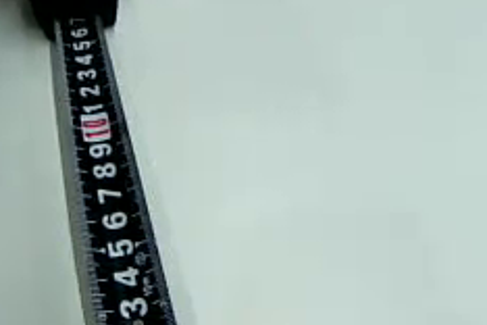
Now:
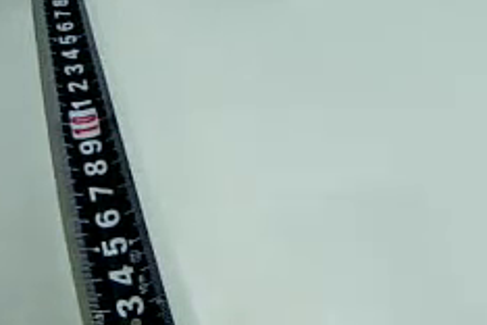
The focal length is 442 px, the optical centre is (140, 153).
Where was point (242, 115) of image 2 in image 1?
[302, 249]
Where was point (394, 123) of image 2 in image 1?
[460, 253]
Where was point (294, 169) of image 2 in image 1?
[356, 317]
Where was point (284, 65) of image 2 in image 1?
[348, 180]
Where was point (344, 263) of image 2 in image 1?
out of view
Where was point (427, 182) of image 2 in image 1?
out of view
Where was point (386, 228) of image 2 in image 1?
out of view
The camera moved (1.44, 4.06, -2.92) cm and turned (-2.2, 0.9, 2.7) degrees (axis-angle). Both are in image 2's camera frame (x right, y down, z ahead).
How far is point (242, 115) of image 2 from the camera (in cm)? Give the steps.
Match in image 1: (302, 249)
Lens distortion: too large to triangulate
Estimated depth ≈ 17.6 cm
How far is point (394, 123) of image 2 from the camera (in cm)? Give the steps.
Match in image 1: (460, 253)
Lens distortion: too large to triangulate
Estimated depth ≈ 16.9 cm
